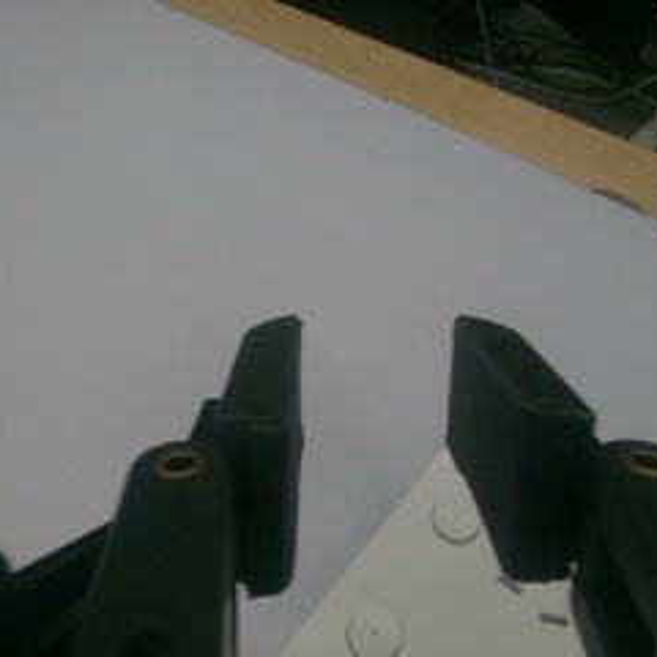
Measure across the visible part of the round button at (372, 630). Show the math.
Physical span ≈ 1.4 cm
Edge pixels: (349, 630), (401, 630)
Span in the image = 401 − 349 = 52 px
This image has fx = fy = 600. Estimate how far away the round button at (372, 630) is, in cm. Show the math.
Depth = focal length × physical span ÷ span in the image = 600 × 1.4 ÷ 52 = 16.2 cm
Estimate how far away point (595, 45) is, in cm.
157.5
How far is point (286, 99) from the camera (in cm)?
37.7
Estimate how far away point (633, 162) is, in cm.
37.1
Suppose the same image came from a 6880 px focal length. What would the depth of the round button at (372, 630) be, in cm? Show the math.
Depth = focal length × physical span ÷ span in the image = 6880 × 1.4 ÷ 52 = 185.2 cm
